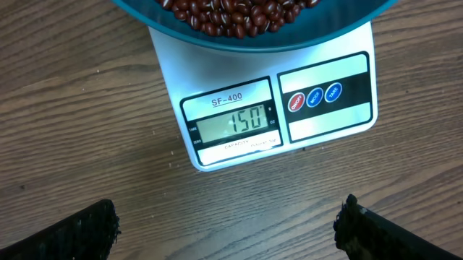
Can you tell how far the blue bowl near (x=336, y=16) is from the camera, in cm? 10.9
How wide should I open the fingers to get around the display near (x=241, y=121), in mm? 17
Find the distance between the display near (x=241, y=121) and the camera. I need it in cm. 18.0
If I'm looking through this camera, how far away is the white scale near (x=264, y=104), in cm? 17.6
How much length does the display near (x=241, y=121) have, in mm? 51
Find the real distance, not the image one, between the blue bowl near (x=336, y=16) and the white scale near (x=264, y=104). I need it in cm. 7.9
